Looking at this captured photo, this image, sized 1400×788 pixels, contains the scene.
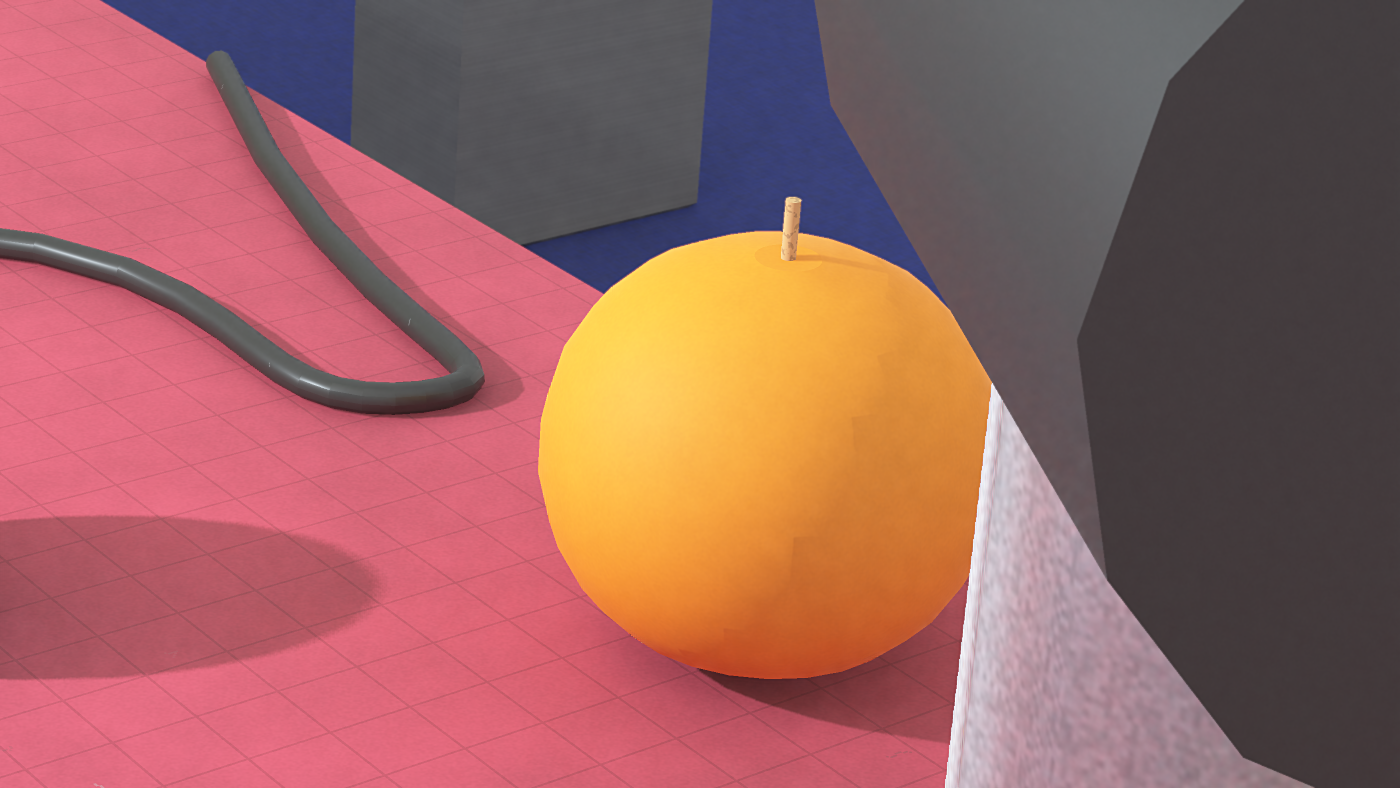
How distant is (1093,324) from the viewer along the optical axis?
0.976ft

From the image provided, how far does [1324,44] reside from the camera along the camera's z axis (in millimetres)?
290

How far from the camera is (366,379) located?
2.331ft

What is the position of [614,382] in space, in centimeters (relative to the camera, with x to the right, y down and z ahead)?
(-1.4, -0.2, 58.6)

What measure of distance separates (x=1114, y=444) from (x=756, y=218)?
2241 mm

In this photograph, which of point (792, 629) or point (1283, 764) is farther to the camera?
point (792, 629)

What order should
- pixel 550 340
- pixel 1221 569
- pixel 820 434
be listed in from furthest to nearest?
pixel 550 340, pixel 820 434, pixel 1221 569

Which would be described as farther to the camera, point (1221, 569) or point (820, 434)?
point (820, 434)

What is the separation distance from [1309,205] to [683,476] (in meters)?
0.286

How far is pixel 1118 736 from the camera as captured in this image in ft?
1.165

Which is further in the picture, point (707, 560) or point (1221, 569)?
point (707, 560)

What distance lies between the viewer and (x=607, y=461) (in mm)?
584

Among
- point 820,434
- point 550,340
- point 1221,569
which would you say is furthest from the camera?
point 550,340

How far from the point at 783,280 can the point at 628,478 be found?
41 millimetres

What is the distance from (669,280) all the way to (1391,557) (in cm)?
29.1

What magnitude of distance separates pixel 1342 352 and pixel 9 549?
378mm

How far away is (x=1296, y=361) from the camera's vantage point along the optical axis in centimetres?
30.2

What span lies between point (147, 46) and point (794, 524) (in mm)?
343

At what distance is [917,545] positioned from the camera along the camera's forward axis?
1.917ft

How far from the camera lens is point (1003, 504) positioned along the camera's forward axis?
36.5cm

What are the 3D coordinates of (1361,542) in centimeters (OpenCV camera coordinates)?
(5.6, 1.3, 31.1)

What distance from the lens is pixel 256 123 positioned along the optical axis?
0.812 meters

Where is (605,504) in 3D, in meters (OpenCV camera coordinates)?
(-0.015, 0.018, 0.586)
